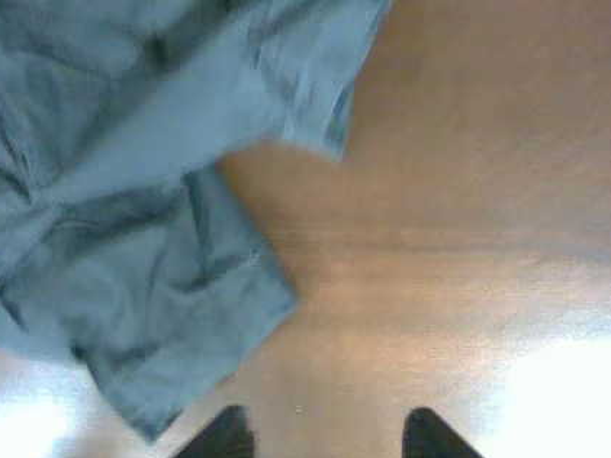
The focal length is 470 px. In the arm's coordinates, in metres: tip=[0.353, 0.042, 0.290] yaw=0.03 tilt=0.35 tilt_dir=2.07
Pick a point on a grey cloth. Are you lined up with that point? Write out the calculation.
Grey cloth: at (58, 222)
Going straight down, the gripper lands at: (388, 260)
Offset right in the picture ≈ -0.285 m
Offset up in the picture ≈ 0.031 m
Picture right, in the arm's axes = (cos(yaw), sin(yaw)) = (cos(0.03), sin(0.03)) = (1.000, 0.030)
Picture up, in the arm's axes = (-sin(yaw), cos(yaw)) = (-0.030, 1.000)
Move = offset right · picture right + offset up · picture up = -0.285 · (1.000, 0.030) + 0.031 · (-0.030, 1.000) = (-0.286, 0.022) m
Target = tip + move = (0.353, 0.042) + (-0.286, 0.022) = (0.067, 0.064) m
Distance to move = √((-0.286)² + 0.022²) = 0.287 m
Lined up (within 0.02 m)? 0.287 ≥ 0.02, so no
